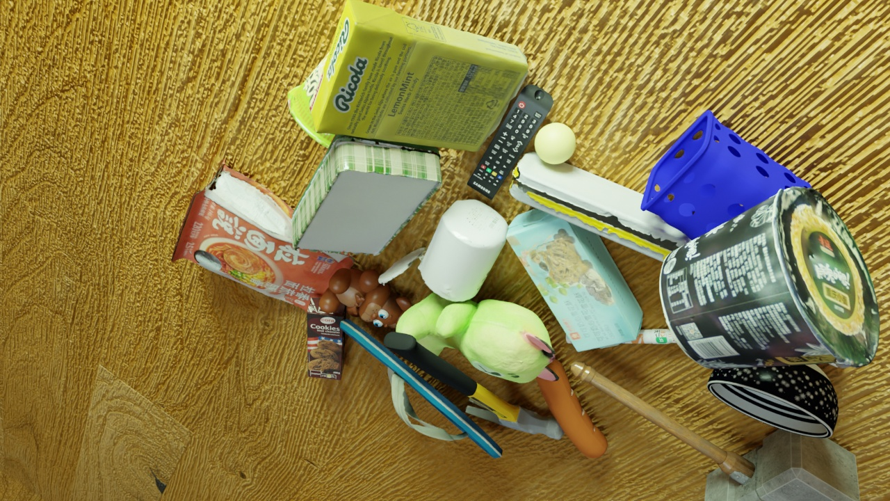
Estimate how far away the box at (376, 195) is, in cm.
70.6
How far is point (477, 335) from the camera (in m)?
0.72
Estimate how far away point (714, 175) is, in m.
0.52
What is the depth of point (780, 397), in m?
0.63
